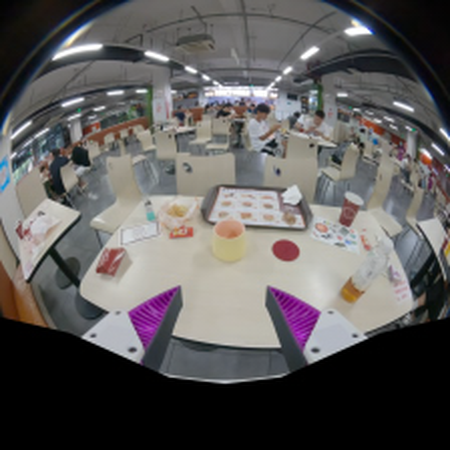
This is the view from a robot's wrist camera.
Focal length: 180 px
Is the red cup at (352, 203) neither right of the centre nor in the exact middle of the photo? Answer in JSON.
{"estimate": "no"}

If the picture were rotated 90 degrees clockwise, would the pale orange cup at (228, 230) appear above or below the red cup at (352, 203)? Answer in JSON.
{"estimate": "above"}

